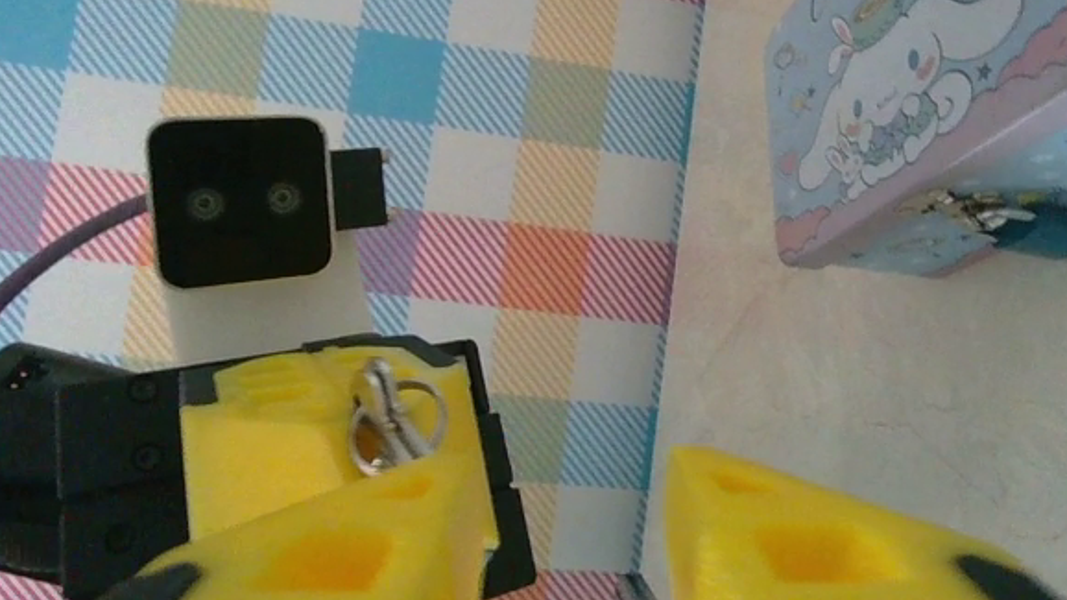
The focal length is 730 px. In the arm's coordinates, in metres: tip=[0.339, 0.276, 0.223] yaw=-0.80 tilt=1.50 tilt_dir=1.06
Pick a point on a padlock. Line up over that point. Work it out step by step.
Padlock: pixel (1056, 231)
Spot straight below the gripper: right of the image
Offset right in the image ~ -0.051 m
Offset up in the image ~ 0.136 m
Image right, in the arm's axes = (cos(yaw), sin(yaw)) = (cos(-0.80), sin(-0.80)) = (0.697, -0.717)
Image up, in the arm's axes = (-sin(yaw), cos(yaw)) = (0.717, 0.697)
Move = offset right * image right + offset up * image up = -0.051 * (0.697, -0.717) + 0.136 * (0.717, 0.697) = (0.062, 0.131) m
Target = tip + move = (0.339, 0.276) + (0.062, 0.131) = (0.401, 0.407) m
Distance to move = sqrt(0.062**2 + 0.131**2) = 0.145 m
Lined up before moving (within 0.02 m)? 0.145 >= 0.02, so no
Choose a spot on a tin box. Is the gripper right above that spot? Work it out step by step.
Tin box: pixel (936, 6)
Spot straight below the gripper: right of the image
Offset right in the image ~ -0.001 m
Offset up in the image ~ 0.183 m
Image right, in the arm's axes = (cos(yaw), sin(yaw)) = (cos(-0.80), sin(-0.80)) = (0.697, -0.717)
Image up, in the arm's axes = (-sin(yaw), cos(yaw)) = (0.717, 0.697)
Move = offset right * image right + offset up * image up = -0.001 * (0.697, -0.717) + 0.183 * (0.717, 0.697) = (0.131, 0.128) m
Target = tip + move = (0.339, 0.276) + (0.131, 0.128) = (0.470, 0.404) m
Distance to move = sqrt(0.131**2 + 0.128**2) = 0.183 m
Lined up (within 0.02 m)? 0.183 >= 0.02, so no
